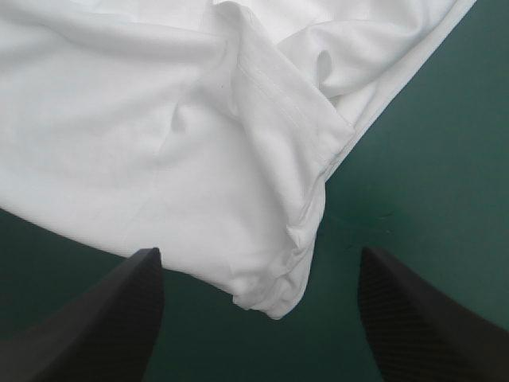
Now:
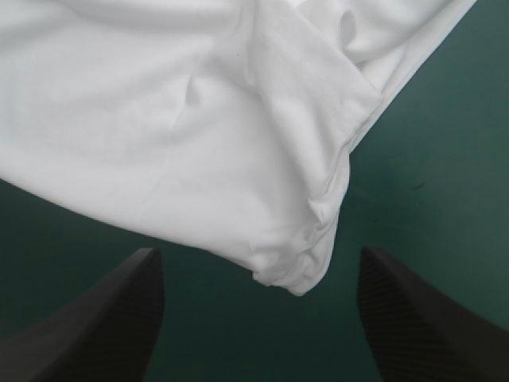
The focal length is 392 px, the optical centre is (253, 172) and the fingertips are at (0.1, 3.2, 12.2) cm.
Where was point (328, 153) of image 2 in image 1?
[304, 182]
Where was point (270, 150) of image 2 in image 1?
[250, 177]
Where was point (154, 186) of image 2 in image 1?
[138, 210]
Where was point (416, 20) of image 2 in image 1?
[386, 59]
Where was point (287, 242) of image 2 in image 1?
[265, 266]
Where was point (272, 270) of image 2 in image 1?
[251, 294]
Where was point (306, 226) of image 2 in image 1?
[284, 251]
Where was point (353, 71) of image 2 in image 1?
[328, 106]
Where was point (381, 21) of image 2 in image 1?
[354, 60]
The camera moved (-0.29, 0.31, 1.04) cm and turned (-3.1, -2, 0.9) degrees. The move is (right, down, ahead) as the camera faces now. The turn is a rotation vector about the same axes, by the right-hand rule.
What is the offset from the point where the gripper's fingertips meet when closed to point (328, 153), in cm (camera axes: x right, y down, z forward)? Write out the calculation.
Match in image 1: (304, 182)
Lens distortion: small, but the shift is too small to rely on once the turn is undone
Estimated depth: about 20.0 cm
Right of the camera = (x - centre x) * depth / focal length = (328 - 253) * 20.0 / 392 = 3.8 cm
Down from the camera = (y - centre y) * depth / focal length = (153 - 172) * 20.0 / 392 = -1.0 cm
From the fingertips = (right, down, depth) - fingertips = (3.8, -1.0, 20.0) - (0.1, 3.2, 12.2) = (3.7, -4.2, 7.8) cm
Is that point where the fingertips would close? no
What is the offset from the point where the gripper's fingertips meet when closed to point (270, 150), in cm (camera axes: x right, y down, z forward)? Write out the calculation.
Match in image 1: (250, 177)
Lens distortion: small
Corrected for the turn = (250, 177) rotated by (3.1, 2, -0.9) degrees = (264, 156)
Disparity in x = 264 - 270 = -6 px, too small to triangulate
Estimated depth: about 25.4 cm
Right of the camera = (x - centre x) * depth / focal length = (270 - 253) * 25.4 / 392 = 1.1 cm
Down from the camera = (y - centre y) * depth / focal length = (150 - 172) * 25.4 / 392 = -1.4 cm
From the fingertips = (right, down, depth) - fingertips = (1.1, -1.4, 25.4) - (0.1, 3.2, 12.2) = (1.0, -4.6, 13.2) cm
Is that point where the fingertips would close? no
